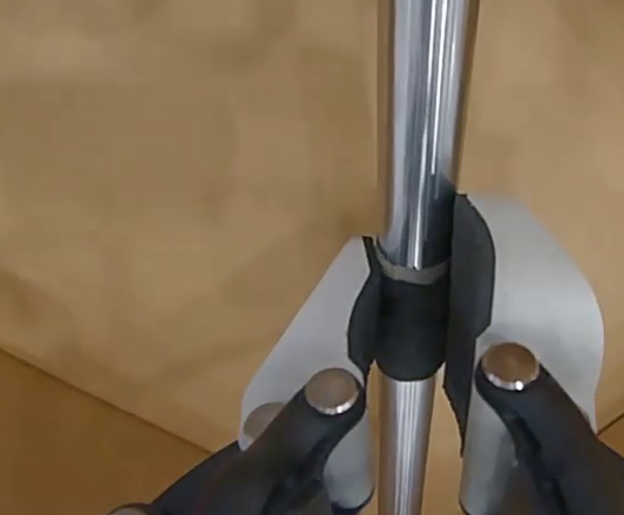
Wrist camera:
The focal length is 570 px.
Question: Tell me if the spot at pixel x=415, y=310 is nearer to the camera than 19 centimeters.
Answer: yes

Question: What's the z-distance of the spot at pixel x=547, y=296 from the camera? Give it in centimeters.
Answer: 9.3

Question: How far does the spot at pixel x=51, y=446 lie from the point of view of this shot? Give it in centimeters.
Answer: 17.7

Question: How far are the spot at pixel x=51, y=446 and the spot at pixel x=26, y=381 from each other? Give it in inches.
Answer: 0.8

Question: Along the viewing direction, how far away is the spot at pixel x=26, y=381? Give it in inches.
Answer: 7.3

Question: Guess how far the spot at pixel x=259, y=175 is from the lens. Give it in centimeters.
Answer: 15.7

